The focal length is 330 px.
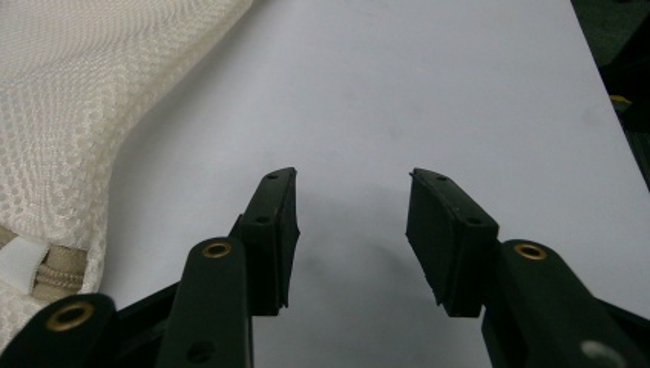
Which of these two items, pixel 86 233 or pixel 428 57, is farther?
pixel 428 57

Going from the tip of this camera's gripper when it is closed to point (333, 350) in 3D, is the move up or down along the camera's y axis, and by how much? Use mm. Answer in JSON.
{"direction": "down", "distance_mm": 45}

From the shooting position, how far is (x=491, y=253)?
2.73 inches

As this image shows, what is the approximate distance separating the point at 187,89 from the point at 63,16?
108 mm

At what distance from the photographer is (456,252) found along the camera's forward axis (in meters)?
0.07

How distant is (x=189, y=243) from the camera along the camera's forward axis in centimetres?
12.1

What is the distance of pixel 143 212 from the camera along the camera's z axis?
128 mm

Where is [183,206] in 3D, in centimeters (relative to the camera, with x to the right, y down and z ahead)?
(-5.5, 0.9, 13.0)

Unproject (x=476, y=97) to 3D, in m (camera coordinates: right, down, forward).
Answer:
(0.076, -0.043, 0.167)

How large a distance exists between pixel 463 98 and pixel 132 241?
160 mm

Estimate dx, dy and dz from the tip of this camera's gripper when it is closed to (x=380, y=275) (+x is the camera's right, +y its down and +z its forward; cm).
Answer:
(1.1, 2.6, 0.4)

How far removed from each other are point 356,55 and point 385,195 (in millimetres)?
90

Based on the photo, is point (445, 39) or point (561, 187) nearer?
point (561, 187)

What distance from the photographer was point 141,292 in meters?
0.11

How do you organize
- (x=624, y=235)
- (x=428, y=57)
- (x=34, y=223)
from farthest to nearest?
(x=428, y=57), (x=624, y=235), (x=34, y=223)

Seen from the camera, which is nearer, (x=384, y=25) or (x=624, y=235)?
(x=624, y=235)

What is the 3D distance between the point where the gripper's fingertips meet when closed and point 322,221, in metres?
0.02

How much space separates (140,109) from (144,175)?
2.9 centimetres

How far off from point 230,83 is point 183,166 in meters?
0.05

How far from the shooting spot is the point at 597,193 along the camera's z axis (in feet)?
0.45

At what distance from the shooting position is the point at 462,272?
2.80 inches

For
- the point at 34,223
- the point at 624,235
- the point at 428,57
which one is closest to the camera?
the point at 34,223

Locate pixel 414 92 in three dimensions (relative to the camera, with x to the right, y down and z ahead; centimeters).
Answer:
(4.6, -4.6, 16.8)

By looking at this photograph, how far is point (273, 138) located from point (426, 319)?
95 millimetres

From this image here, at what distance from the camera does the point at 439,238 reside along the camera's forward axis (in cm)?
7.7

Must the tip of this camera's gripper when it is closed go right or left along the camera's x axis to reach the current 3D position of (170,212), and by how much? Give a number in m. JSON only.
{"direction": "left", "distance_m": 0.068}

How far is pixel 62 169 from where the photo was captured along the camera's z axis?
108 millimetres
